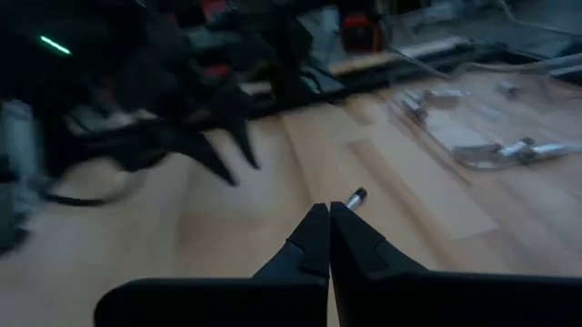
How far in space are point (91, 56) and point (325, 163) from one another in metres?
0.246

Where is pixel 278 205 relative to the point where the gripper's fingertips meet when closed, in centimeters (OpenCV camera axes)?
(-2.6, 2.3, 18.9)

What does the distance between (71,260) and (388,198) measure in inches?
12.32

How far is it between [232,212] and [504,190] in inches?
10.04

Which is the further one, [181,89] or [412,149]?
[412,149]

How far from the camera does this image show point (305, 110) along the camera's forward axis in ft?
1.542

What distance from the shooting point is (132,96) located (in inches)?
9.08

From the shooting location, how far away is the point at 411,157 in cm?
32.4

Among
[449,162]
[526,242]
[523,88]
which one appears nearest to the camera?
[526,242]

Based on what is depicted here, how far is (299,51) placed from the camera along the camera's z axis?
42.5 cm

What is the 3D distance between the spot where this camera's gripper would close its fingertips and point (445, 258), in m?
0.158

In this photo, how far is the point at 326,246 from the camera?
73 mm

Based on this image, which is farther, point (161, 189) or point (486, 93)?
point (486, 93)

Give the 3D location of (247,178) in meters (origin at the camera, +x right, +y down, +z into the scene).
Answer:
(-0.054, 0.016, 0.346)

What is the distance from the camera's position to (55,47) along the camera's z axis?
233mm

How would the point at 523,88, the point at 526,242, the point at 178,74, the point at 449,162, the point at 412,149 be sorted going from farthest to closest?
the point at 523,88
the point at 412,149
the point at 449,162
the point at 178,74
the point at 526,242

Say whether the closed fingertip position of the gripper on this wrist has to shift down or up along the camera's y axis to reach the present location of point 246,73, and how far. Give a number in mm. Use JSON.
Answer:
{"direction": "up", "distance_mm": 104}

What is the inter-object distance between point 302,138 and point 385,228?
0.185m

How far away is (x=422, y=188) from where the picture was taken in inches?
11.13

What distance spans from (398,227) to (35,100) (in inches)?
19.26

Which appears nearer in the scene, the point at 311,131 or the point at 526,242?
the point at 526,242

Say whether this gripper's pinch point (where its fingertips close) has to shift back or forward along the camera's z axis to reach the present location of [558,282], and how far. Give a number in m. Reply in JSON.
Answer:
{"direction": "back", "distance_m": 0.074}

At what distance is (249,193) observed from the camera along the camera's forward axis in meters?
0.323

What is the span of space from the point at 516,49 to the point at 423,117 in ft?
0.828

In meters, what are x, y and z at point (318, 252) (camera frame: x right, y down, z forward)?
(0.006, 0.020, 0.068)

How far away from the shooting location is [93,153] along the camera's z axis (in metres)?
0.457

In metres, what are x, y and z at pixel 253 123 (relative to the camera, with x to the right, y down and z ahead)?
(-0.063, -0.063, 0.463)
